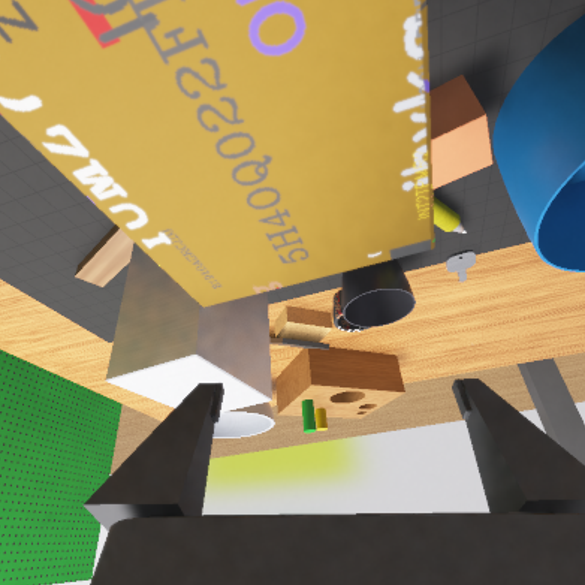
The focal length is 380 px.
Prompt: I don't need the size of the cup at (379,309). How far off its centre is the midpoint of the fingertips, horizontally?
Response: Approx. 0.141 m.

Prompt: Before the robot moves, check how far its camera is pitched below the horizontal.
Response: Approx. 34 degrees.

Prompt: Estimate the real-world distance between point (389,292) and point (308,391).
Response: Approx. 0.180 m.

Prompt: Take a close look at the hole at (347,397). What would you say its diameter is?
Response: Approx. 0.047 m.

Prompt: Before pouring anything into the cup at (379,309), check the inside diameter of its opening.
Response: Approx. 0.058 m.

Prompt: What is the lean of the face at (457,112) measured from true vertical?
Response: Approx. 0 degrees.

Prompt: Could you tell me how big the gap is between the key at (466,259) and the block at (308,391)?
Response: Approx. 0.170 m.

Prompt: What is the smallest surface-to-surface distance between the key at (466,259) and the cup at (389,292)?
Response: Approx. 0.050 m.

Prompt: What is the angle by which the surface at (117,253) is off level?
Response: Approx. 0 degrees.

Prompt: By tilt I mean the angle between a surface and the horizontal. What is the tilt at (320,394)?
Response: Approx. 2 degrees.

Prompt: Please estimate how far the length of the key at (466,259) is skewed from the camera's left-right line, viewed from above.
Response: Approx. 67 degrees.

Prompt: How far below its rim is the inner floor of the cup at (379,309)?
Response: Approx. 0.050 m.

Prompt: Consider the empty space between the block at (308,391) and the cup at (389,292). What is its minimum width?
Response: Approx. 0.138 m.

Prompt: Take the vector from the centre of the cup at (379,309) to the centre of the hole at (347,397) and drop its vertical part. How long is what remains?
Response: Approx. 0.215 m.

